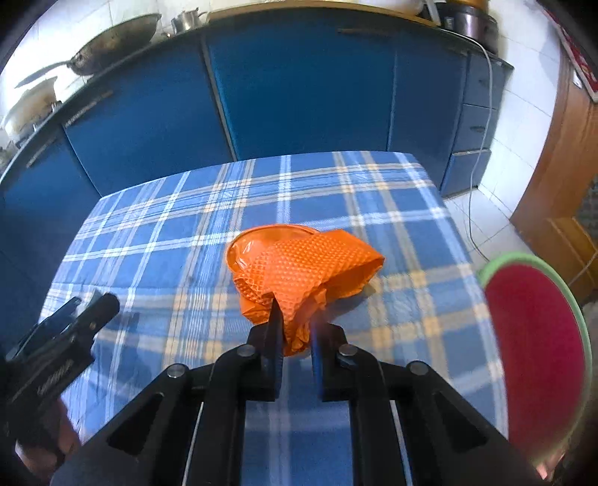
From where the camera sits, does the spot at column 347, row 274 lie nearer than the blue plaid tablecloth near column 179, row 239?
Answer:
Yep.
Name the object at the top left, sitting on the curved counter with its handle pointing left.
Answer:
It is a frying pan.
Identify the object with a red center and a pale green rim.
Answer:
It looks like a plastic chair or stool.
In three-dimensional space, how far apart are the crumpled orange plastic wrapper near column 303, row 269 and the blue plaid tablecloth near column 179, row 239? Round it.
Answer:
0.17 m.
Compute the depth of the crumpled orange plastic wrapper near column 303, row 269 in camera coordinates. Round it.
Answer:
0.11 m.
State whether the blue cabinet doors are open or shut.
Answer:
Shut
